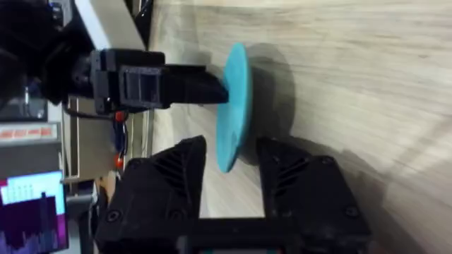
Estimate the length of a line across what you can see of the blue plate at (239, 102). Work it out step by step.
Actual size ≈ 10.5 cm
Opposite edges: (228, 172), (241, 44)
Size in pixels = √((241 − 228)² + (172 − 44)²) = 129 px
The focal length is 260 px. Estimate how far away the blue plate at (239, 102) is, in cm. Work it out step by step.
Depth = focal length × actual size / size in pixels = 260 × 10.5 / 129 = 21.2 cm
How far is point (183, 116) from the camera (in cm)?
37.7
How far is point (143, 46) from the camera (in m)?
0.305
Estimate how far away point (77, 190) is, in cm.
174.2
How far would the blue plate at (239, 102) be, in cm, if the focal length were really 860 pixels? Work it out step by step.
Depth = focal length × actual size / size in pixels = 860 × 10.5 / 129 = 70.0 cm
